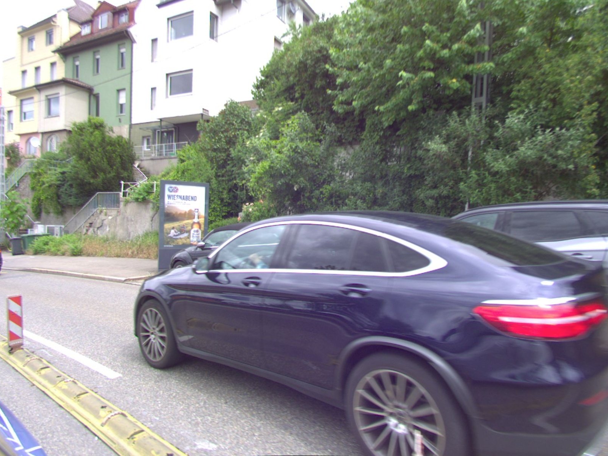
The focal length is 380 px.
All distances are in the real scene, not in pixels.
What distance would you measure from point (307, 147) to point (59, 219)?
2191cm

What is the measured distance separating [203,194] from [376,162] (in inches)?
204

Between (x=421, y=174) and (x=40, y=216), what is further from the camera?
(x=40, y=216)

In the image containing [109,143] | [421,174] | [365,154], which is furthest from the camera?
[109,143]

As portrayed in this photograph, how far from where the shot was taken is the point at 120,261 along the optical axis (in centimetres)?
1458

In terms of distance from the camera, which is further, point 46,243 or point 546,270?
point 46,243

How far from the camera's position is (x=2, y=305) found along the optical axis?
762cm

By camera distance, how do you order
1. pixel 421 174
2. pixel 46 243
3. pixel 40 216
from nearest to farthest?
pixel 421 174 → pixel 46 243 → pixel 40 216

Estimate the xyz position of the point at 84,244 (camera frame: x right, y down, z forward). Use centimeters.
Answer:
(-1048, 77, 1805)

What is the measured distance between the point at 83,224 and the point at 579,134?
25157 millimetres

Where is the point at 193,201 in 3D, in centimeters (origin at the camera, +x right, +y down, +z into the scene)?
(-327, -75, 1122)

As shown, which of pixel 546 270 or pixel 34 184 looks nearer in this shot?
pixel 546 270

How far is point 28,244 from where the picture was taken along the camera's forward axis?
2042cm

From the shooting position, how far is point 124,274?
10.7 m

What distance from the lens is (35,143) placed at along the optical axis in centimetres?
3094

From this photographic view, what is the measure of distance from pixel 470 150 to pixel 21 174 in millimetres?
33068

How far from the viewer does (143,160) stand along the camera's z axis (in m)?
25.4

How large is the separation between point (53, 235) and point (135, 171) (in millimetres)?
6126

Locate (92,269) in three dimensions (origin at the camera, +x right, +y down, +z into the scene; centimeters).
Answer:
(-696, 132, 1248)

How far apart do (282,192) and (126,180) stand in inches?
630

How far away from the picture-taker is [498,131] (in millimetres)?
8235

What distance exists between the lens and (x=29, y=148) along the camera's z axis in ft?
107

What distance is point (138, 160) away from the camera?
25.6m
